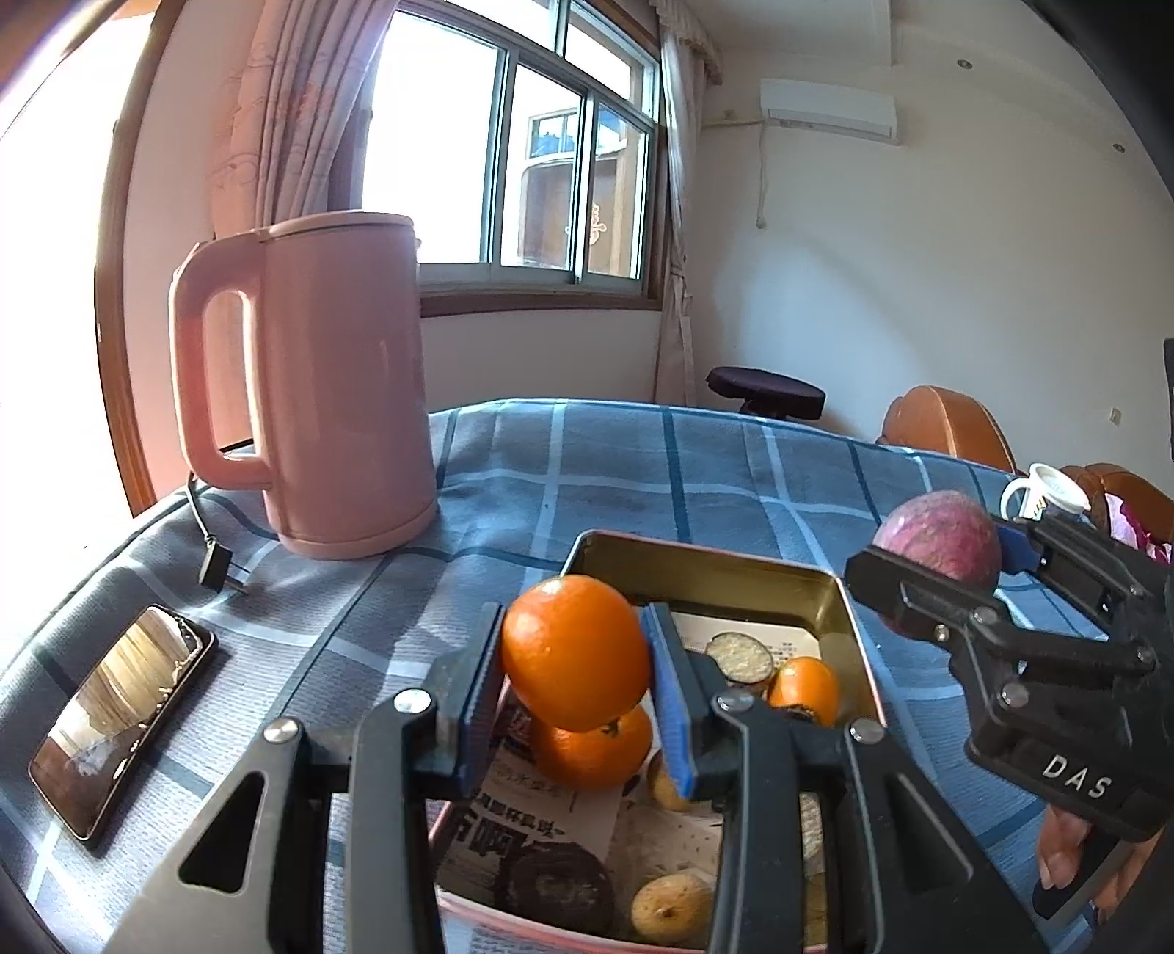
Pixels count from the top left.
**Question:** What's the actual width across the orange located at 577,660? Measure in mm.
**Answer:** 33 millimeters.

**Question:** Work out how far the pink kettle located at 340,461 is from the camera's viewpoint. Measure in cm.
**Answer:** 26.2 centimeters.

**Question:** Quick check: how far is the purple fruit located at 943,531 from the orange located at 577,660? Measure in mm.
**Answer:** 110 millimeters.

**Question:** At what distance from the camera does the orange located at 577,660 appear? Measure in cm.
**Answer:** 9.4 centimeters.

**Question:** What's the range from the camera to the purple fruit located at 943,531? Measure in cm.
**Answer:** 9.7 centimeters.

